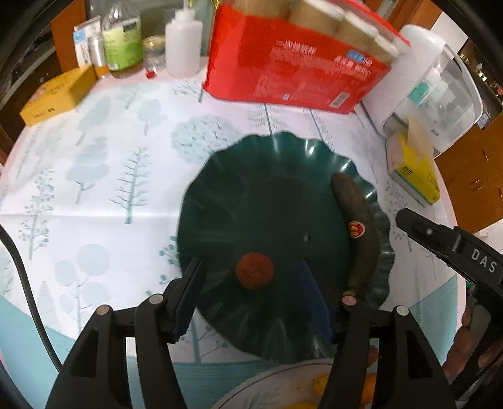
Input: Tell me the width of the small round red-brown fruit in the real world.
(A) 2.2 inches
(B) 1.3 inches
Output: B
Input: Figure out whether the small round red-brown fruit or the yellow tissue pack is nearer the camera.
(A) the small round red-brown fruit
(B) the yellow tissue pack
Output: A
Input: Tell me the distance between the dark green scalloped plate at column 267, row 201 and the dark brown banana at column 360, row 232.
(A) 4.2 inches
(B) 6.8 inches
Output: A
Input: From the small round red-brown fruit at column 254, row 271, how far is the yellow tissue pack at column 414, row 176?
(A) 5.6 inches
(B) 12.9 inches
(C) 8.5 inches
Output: B
